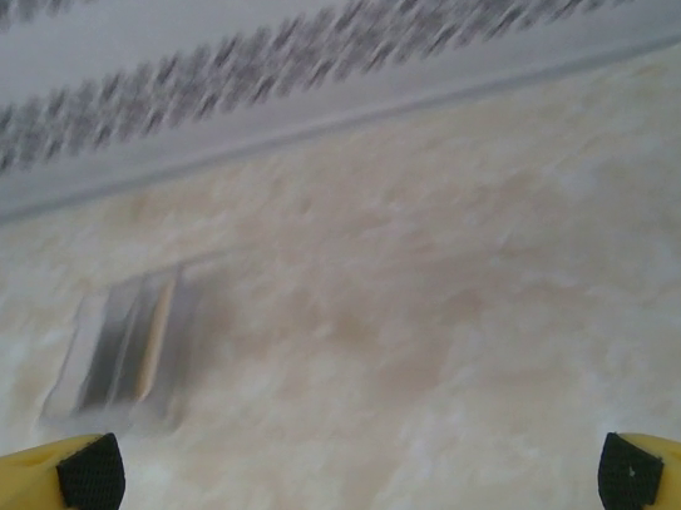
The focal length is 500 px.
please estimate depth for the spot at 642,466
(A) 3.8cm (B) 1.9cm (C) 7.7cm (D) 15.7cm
C
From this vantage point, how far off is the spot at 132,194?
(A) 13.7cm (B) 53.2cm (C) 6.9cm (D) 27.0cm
B
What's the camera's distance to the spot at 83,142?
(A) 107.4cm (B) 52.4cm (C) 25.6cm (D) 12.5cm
B
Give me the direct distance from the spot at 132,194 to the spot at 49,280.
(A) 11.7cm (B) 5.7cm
A
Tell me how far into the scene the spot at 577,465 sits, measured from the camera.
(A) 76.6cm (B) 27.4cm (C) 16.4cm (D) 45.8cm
B
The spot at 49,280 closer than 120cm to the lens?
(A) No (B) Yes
B
